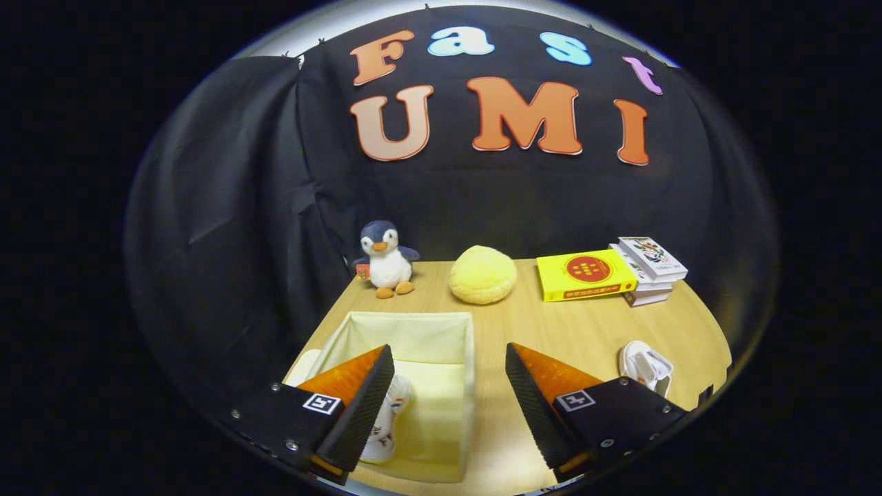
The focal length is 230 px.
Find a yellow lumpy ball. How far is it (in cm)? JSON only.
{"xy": [482, 271], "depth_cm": 51.4}
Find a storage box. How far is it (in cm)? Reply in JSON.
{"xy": [430, 338], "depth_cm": 33.0}
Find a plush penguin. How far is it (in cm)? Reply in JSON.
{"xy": [390, 257], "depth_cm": 58.7}
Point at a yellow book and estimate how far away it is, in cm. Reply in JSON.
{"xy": [586, 274], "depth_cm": 53.2}
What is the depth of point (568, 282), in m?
0.53
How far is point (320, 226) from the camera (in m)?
0.87
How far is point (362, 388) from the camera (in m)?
0.09
